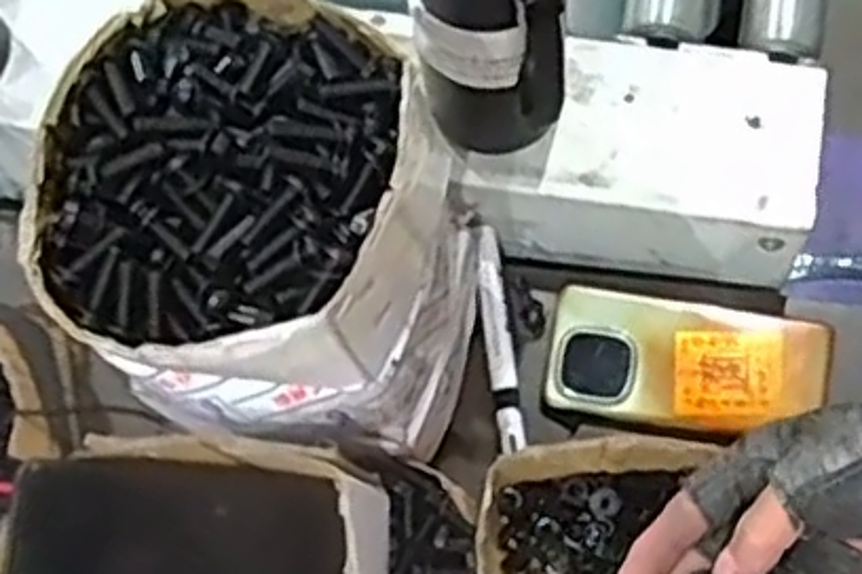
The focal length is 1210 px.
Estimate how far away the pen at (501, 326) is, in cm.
71.0
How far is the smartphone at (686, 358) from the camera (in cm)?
71.4
